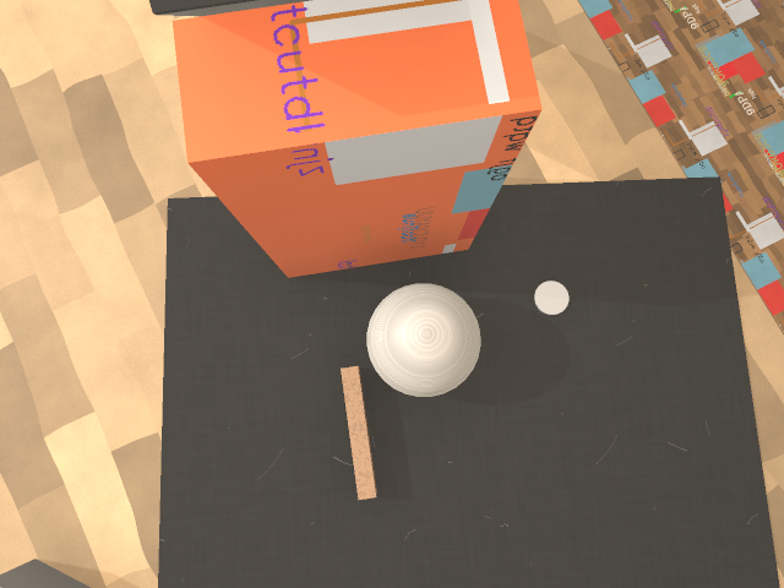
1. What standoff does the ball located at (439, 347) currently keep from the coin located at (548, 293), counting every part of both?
2 inches
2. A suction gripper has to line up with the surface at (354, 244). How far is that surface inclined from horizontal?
90 deg
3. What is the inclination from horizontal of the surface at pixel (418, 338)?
9 deg
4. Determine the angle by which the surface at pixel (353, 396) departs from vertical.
90 deg
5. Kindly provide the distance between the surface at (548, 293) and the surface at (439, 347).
4 inches
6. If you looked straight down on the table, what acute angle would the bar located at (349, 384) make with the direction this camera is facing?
9 deg
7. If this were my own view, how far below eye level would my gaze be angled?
80 deg
